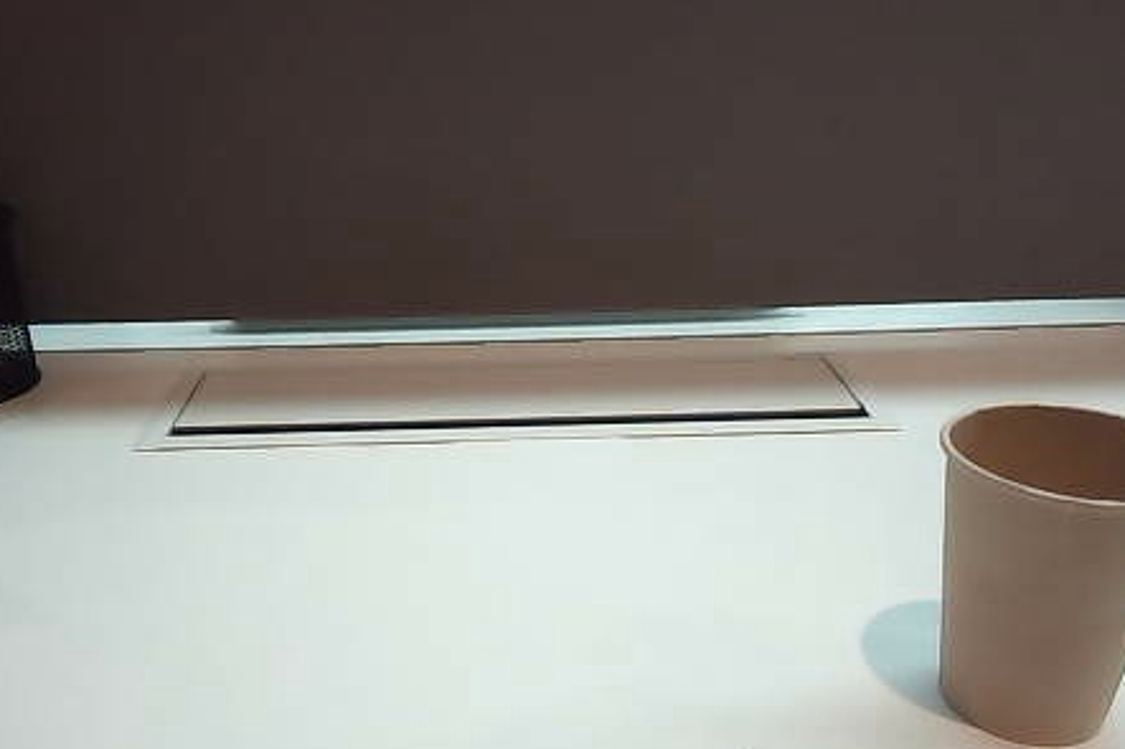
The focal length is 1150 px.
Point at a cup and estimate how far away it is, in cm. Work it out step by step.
Location: (1060, 608)
Opposite edges: (1072, 743), (1076, 410)
Apparent size = sqrt((1076 - 1072)^2 + (743 - 410)^2) = 333 px
Real size: about 10.9 cm
Depth = focal length * real size / apparent size = 1150 * 10.9 / 333 = 37.6 cm
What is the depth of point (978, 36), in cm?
64.9
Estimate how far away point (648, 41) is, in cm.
64.1
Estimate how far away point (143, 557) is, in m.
0.490
